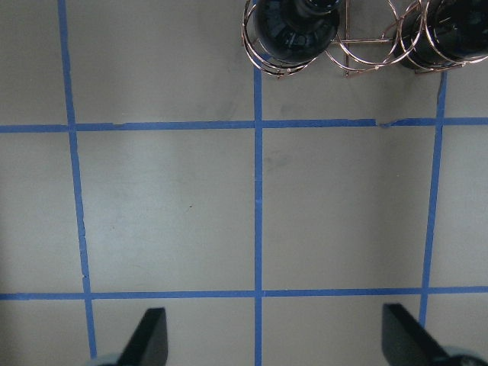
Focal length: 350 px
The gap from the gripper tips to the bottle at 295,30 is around 21.0 cm.
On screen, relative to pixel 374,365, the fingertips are higher.
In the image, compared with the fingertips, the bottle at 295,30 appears higher.
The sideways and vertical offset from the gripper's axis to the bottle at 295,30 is 2.6 cm to the right and 16.5 cm up.
